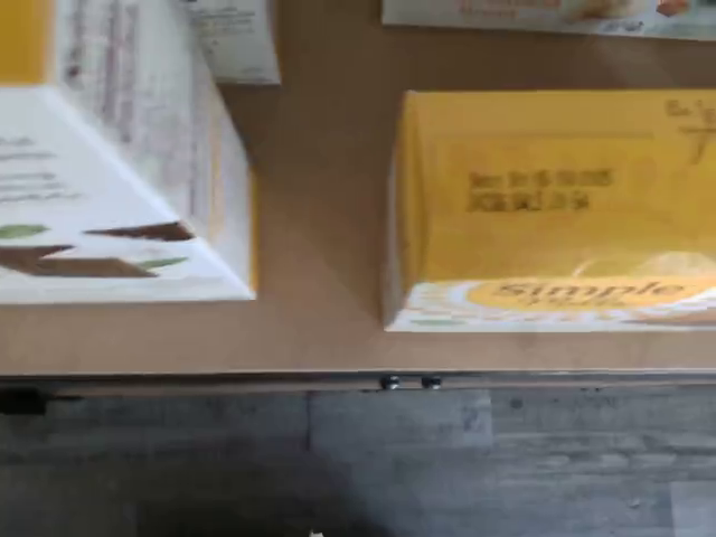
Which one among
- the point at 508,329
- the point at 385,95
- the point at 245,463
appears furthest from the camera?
the point at 245,463

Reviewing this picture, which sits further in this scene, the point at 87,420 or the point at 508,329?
the point at 87,420

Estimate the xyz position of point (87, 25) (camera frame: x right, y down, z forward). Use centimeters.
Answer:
(-4.1, -3.7, 9.9)

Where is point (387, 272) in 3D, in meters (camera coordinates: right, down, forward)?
(0.007, -0.003, 0.235)

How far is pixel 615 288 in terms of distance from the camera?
0.514ft

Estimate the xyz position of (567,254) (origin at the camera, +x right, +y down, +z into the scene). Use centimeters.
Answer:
(4.3, -0.6, 14.5)

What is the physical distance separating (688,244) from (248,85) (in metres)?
0.20

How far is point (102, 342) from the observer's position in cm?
27.3

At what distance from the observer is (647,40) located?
29.8 centimetres

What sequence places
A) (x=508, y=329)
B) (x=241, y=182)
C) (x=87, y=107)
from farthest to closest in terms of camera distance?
1. (x=508, y=329)
2. (x=241, y=182)
3. (x=87, y=107)

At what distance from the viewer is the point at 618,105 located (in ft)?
0.50

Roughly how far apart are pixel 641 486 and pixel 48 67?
1029 millimetres

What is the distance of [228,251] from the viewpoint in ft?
0.69

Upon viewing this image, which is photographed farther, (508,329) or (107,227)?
(508,329)

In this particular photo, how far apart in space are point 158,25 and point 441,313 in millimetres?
103

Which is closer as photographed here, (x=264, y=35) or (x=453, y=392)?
(x=264, y=35)

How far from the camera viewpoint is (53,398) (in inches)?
37.62

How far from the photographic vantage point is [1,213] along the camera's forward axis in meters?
0.13

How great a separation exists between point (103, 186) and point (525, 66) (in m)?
0.22

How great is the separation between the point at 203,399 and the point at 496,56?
791mm

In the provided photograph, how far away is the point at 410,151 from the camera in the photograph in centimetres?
15.1

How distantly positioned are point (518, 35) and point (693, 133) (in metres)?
0.16

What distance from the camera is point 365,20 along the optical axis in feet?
0.96
